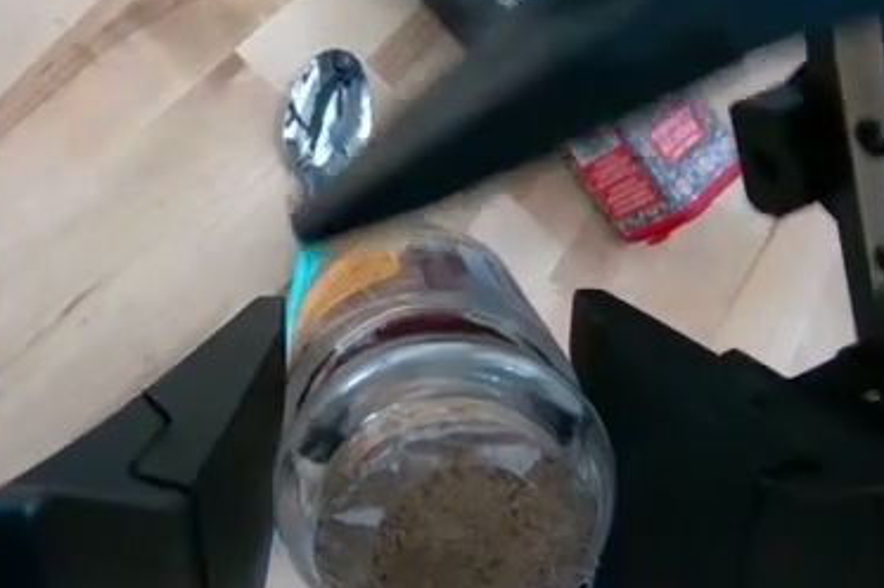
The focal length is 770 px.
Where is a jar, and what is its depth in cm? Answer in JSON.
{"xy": [446, 468], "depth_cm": 7.4}
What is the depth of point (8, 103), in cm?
29.3
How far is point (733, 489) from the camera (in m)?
0.06
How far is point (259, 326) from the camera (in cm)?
9.5
